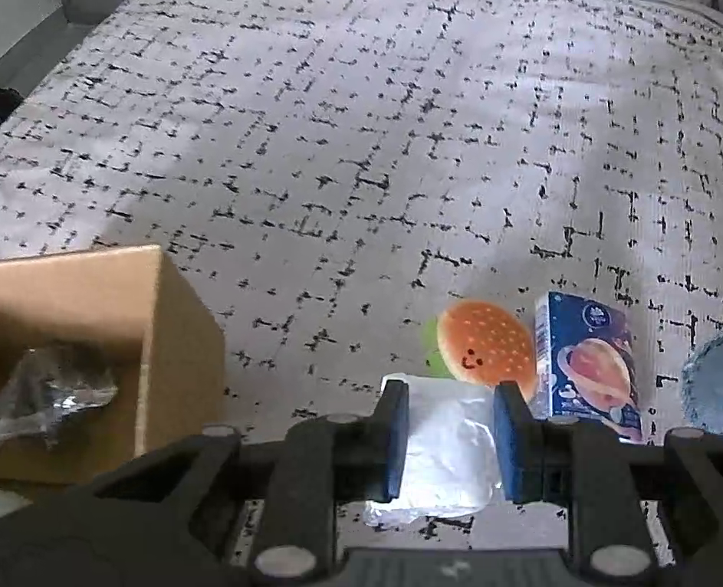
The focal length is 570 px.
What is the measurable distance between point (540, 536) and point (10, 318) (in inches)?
10.94

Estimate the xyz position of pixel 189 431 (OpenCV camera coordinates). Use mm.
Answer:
(-70, 55, 219)

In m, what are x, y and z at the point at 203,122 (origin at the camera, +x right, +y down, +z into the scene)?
(-0.124, -0.127, 0.412)

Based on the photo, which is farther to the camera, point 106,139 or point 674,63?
point 674,63

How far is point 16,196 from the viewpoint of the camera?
1.232 ft

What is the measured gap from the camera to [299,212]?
13.88 inches

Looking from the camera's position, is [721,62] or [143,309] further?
[721,62]

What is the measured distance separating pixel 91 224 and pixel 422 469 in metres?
0.317

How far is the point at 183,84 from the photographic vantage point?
0.442m

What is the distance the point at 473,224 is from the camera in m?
0.333

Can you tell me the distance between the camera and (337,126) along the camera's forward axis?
1.316 feet

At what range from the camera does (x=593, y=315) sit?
0.261 metres

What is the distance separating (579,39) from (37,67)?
1.448 m

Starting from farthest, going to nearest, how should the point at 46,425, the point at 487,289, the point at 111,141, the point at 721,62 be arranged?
the point at 721,62
the point at 111,141
the point at 487,289
the point at 46,425

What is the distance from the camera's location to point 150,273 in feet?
0.759

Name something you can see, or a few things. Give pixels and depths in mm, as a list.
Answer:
- open cardboard box (177,330): 223 mm
- burger plush (488,343): 256 mm
- blue carton (587,368): 244 mm
- white soft packet (442,457): 133 mm
- crumpled wrapper (48,395): 232 mm

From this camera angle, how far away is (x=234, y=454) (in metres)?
0.093

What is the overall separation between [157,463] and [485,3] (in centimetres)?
54.6
